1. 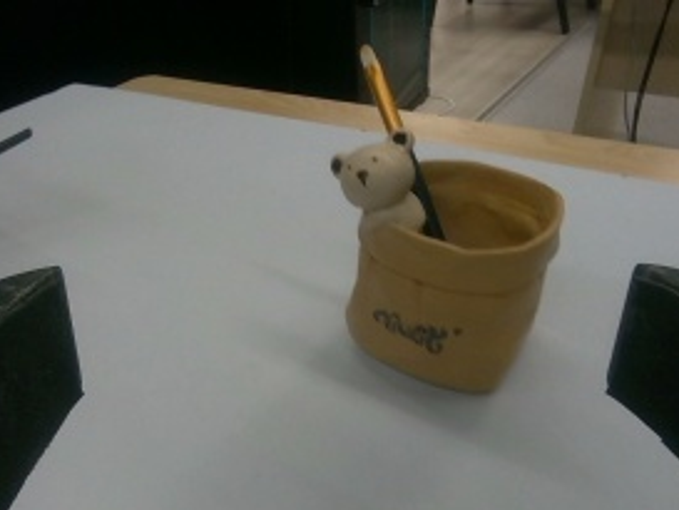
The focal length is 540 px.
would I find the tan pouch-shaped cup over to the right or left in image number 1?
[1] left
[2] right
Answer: [2]
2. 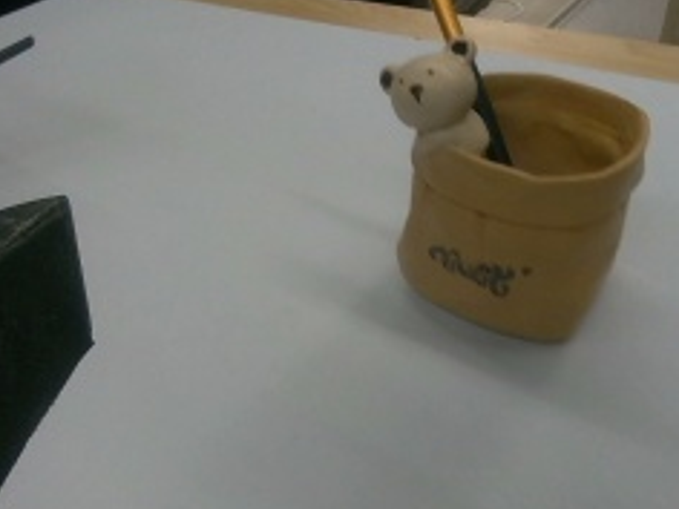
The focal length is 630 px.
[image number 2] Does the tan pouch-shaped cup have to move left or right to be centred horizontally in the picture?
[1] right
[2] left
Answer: [2]
